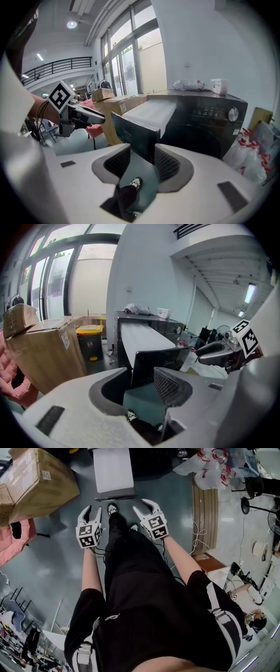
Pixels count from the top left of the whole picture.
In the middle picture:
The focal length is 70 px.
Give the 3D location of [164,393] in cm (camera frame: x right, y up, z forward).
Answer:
(3.5, -8.0, 7.0)

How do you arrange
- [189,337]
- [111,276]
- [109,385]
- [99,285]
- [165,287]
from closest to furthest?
1. [109,385]
2. [111,276]
3. [99,285]
4. [165,287]
5. [189,337]

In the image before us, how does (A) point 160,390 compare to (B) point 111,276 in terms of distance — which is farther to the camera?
(B) point 111,276

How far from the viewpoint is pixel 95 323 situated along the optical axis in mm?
1481

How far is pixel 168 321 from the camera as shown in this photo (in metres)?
0.488

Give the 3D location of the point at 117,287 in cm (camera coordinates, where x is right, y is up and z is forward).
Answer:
(-38.2, 80.5, 95.5)

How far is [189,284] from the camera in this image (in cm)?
137.9

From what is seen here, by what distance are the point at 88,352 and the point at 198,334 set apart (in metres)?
4.452

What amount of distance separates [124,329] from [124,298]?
1.002 m

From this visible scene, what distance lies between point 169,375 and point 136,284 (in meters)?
1.366

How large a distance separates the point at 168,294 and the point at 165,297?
0.420ft

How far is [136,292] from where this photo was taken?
108.8 centimetres

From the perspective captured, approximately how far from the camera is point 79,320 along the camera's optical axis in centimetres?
87.1

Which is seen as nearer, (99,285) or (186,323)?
(99,285)

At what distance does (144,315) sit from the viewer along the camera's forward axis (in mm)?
607

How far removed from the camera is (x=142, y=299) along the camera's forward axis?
1173 mm

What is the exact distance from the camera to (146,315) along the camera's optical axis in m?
0.663
